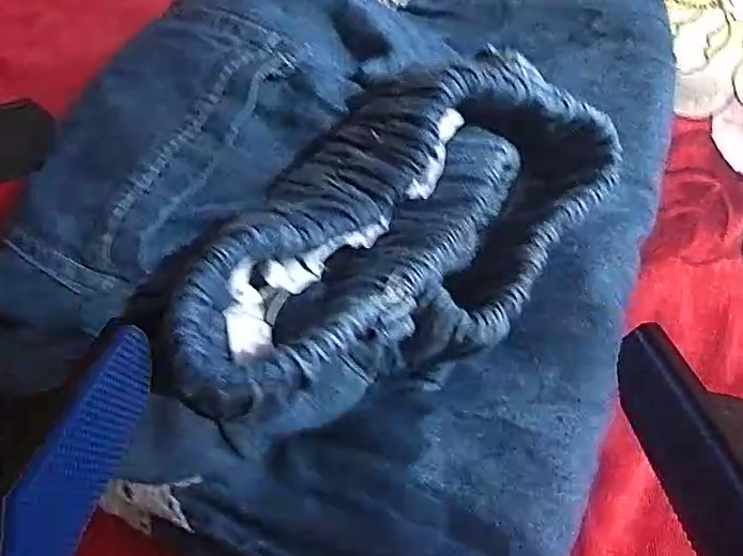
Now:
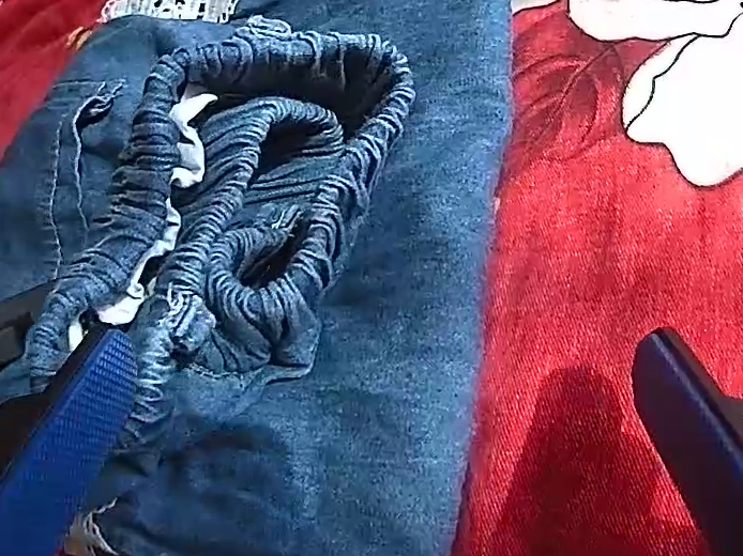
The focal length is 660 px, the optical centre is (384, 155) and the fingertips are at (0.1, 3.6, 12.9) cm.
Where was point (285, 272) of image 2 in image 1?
[496, 301]
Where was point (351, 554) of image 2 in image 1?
out of view
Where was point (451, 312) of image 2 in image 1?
[601, 372]
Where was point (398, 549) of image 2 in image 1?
out of view
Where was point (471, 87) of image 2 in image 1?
[634, 175]
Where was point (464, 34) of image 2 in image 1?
[636, 125]
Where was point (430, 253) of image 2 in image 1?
[587, 315]
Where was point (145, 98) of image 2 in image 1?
[395, 96]
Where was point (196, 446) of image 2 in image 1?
[304, 438]
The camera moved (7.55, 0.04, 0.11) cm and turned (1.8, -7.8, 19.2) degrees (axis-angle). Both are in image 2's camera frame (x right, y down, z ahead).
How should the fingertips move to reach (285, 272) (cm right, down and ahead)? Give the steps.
Same point in image 1: (496, 301)
Lens distortion: small
With the camera's turn undone = (496, 301) rotated by (-1.8, 7.8, -19.2) degrees = (639, 266)
Shift in x = 639 − 285 = 354 px
Pixels from centre = 639 − 384 = 255 px
Depth = (focal length × move right − pixels from centre × move ahead) ÷ shift = (660 × 7.55 − 255 × 0.11) ÷ 354 = (4983 − 28.05) ÷ 354 = 4954.95 ÷ 354 = 14.0 cm
Right of the camera = (x − centre x) × depth ÷ focal length = (285 − 384) × 14.0 ÷ 660 = -2.1 cm
Down from the camera = (y − centre y) × depth ÷ focal length = (272 − 155) × 14.0 ÷ 660 = 2.5 cm
From the fingertips = (right, down, depth) − fingertips = (-2.1, 2.5, 14.0) − (0.1, 3.6, 12.9) = (-2.2, -1.1, 1.1) cm
Would the fingertips close on that exact spot? maybe
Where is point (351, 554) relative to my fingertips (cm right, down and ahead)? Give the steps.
Same point in image 1: out of view, so can't triangulate
Depth ≈ 11.5 cm
Right of the camera ≈ -0.7 cm
Down from the camera ≈ 8.0 cm
From the fingertips = (right, down, depth) − fingertips = (-0.7, 8.0, 11.5) − (0.1, 3.6, 12.9) = (-0.8, 4.4, -1.4) cm
Would the fingertips close on that exact spot? no
